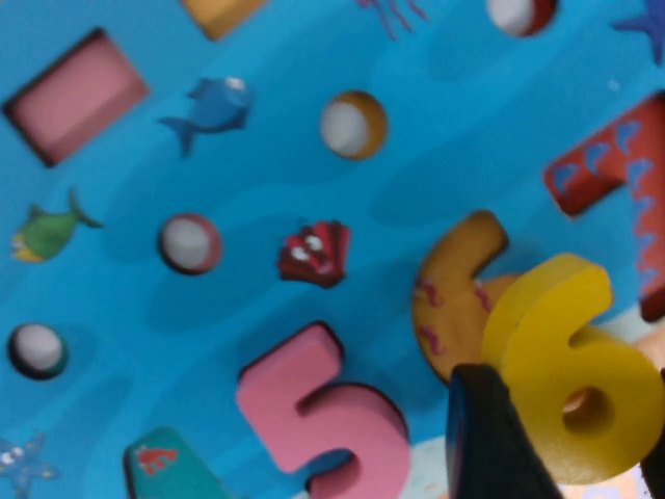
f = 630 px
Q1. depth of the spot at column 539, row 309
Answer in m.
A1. 0.102

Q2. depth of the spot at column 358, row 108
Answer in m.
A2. 0.115

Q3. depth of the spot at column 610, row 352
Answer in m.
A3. 0.107

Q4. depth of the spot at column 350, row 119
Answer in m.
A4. 0.116

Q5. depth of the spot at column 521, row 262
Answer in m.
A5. 0.120

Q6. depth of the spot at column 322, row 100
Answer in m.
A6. 0.112

